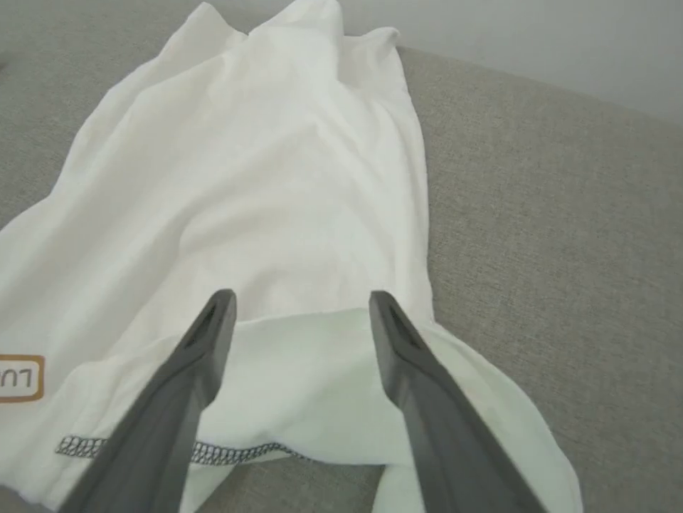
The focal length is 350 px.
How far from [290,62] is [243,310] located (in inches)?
8.59

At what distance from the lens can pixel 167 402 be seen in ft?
0.22

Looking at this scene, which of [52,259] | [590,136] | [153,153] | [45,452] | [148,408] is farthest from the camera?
[590,136]

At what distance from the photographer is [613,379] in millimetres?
191

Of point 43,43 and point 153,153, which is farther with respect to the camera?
point 43,43

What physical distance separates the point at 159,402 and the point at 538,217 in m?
0.24

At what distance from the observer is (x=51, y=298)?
0.18 m

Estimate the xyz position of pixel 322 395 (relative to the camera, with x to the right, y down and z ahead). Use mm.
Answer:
(-9, 64, 163)

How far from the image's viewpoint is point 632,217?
0.812 feet

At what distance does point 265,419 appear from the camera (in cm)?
15.8

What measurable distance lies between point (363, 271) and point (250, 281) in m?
0.07

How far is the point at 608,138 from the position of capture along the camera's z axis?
291mm

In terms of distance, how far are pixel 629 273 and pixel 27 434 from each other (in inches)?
13.47

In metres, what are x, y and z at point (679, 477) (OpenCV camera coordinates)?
(0.160, 0.104, 0.172)

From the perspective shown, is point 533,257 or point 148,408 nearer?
point 148,408

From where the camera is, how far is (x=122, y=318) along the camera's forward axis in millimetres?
178

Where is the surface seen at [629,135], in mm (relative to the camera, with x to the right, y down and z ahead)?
(229, -97, 297)

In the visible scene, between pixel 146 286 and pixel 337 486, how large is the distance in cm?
14.1

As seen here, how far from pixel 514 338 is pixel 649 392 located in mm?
72

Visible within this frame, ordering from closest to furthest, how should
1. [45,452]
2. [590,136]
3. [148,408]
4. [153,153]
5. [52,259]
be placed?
[148,408] → [45,452] → [52,259] → [153,153] → [590,136]

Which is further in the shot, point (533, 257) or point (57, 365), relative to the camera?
point (533, 257)

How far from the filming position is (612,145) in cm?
28.6

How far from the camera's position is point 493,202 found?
24.0 cm
